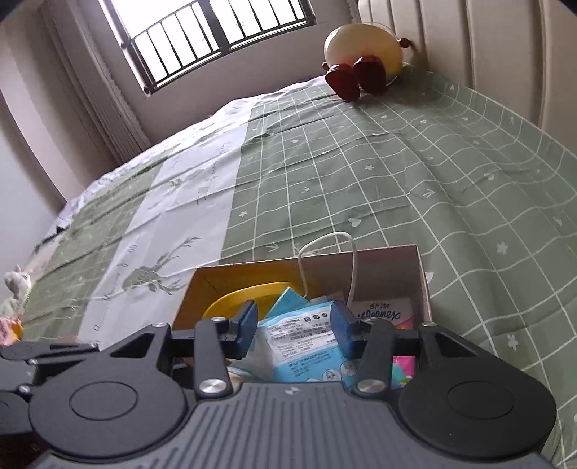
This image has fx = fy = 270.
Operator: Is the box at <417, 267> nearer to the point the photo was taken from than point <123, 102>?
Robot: yes
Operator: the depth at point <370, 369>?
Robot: 6.1 centimeters
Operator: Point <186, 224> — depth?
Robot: 43.3 centimeters
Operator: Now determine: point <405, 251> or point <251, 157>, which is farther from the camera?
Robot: point <251, 157>
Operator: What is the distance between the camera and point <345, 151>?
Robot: 41.3 centimeters
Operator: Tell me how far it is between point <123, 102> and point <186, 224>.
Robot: 187.8 centimeters
